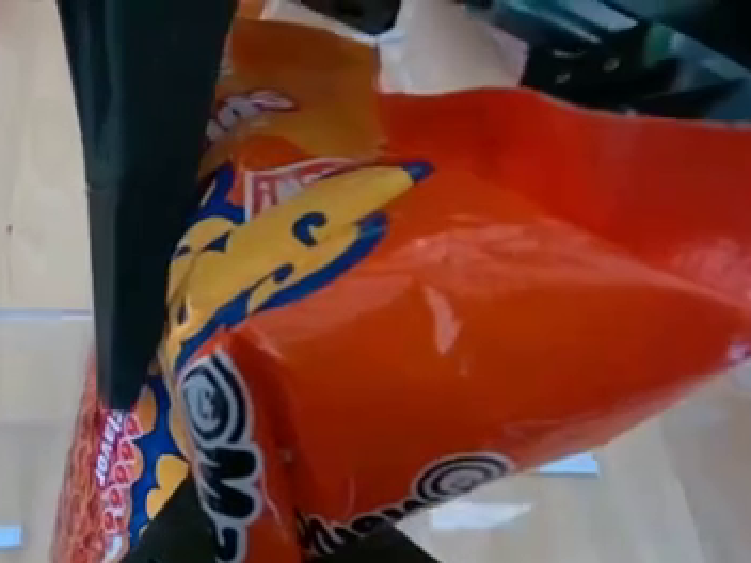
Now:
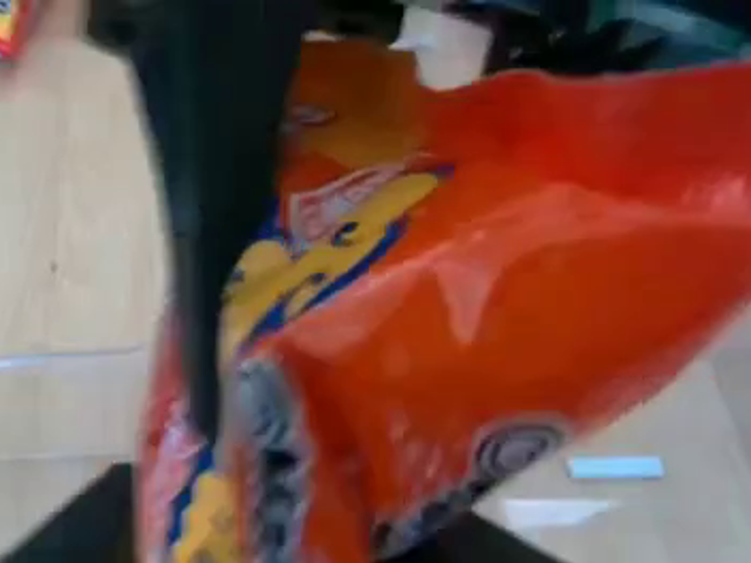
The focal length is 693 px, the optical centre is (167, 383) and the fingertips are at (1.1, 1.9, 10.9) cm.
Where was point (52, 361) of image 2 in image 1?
[5, 323]
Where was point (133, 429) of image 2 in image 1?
[77, 407]
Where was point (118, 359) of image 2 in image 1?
[79, 321]
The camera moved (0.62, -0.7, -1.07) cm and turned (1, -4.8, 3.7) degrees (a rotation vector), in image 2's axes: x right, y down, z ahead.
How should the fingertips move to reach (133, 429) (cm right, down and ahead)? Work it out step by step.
In image 1: (77, 407)
Lens distortion: small
Corrected for the turn = (77, 407) rotated by (-1, 4.8, -3.7) degrees = (138, 423)
Shift in y = 423 - 429 = -6 px, too small to triangulate
Depth: about 33.5 cm
Right of the camera = (x - centre x) * depth / focal length = (133 - 167) * 33.5 / 693 = -1.6 cm
Down from the camera = (y - centre y) * depth / focal length = (429 - 383) * 33.5 / 693 = 2.2 cm
Offset = (right, down, depth) - fingertips = (-1.6, 2.2, 33.5) - (1.1, 1.9, 10.9) = (-2.7, 0.3, 22.6) cm
Would the fingertips close on that exact spot? no
